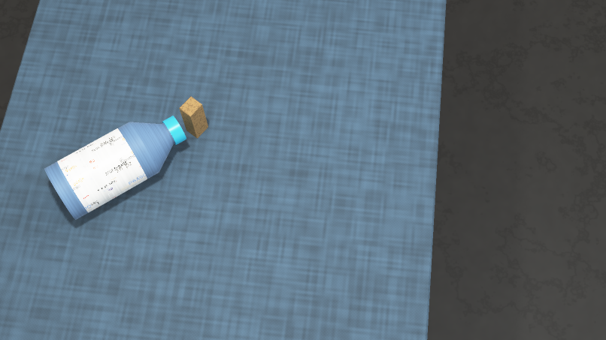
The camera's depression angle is 66°.
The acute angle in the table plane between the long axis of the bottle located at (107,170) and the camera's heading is 60°.
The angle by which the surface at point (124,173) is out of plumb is 37°.
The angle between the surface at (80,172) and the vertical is 80°.
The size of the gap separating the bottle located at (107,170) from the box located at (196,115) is 0.3in.
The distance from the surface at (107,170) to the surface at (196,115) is 4.4in.
